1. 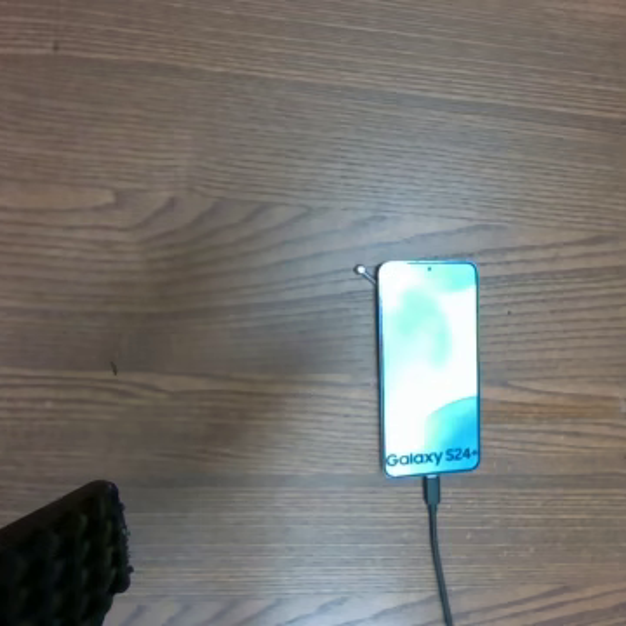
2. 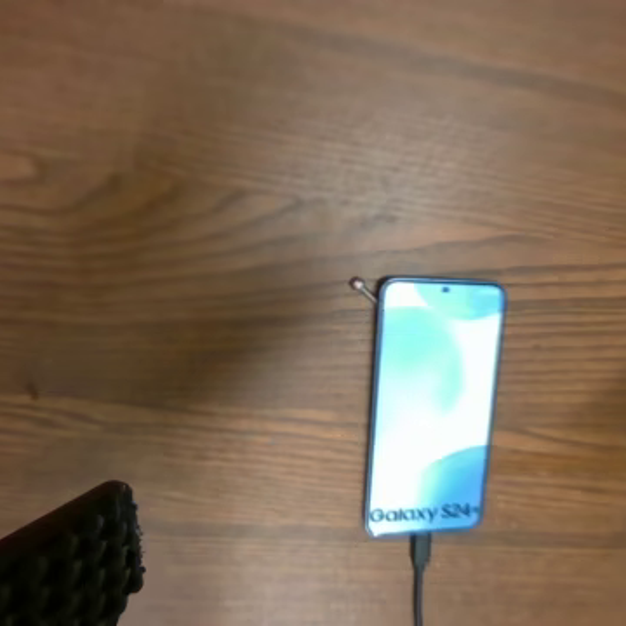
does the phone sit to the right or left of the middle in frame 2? right
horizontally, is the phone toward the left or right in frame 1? right
